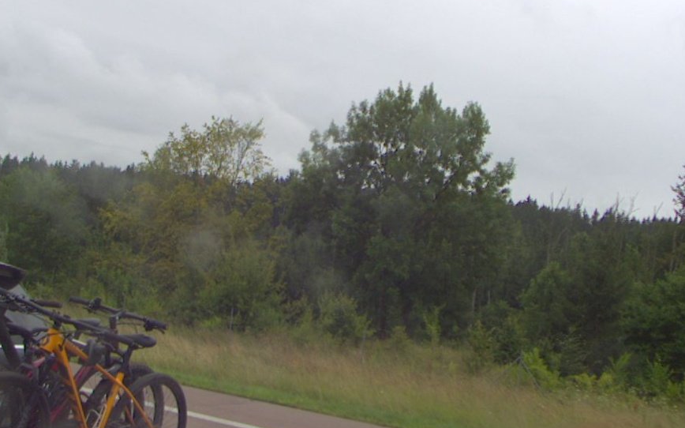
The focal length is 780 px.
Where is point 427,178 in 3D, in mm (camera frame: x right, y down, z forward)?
(3928, -1562, 37941)

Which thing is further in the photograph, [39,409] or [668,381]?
[668,381]

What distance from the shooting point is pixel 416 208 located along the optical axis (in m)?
45.0

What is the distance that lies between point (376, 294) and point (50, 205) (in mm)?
19862

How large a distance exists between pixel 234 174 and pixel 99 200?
27.4 metres

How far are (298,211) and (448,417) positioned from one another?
28.4 meters

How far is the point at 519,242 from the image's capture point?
43.1 m

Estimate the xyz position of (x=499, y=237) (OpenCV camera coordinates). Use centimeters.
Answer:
(826, 128, 4282)

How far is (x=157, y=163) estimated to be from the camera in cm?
4737

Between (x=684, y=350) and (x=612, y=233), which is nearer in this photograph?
(x=684, y=350)

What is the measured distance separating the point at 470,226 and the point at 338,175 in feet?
23.0

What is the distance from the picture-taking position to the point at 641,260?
54.2 m

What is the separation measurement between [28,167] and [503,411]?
1455 inches

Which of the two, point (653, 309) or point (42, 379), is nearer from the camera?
point (42, 379)

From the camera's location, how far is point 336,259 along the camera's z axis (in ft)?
140

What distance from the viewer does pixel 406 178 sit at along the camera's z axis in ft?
128

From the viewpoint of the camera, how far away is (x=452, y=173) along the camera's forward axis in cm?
4031

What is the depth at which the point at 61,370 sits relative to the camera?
3028mm

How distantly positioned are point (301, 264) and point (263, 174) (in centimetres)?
2161

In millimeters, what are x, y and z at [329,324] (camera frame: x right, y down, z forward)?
(-507, 3970, 28944)

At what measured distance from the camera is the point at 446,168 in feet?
146

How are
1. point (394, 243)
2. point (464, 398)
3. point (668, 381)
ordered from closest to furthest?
point (464, 398) → point (668, 381) → point (394, 243)

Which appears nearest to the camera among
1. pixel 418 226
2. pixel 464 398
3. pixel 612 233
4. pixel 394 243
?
pixel 464 398
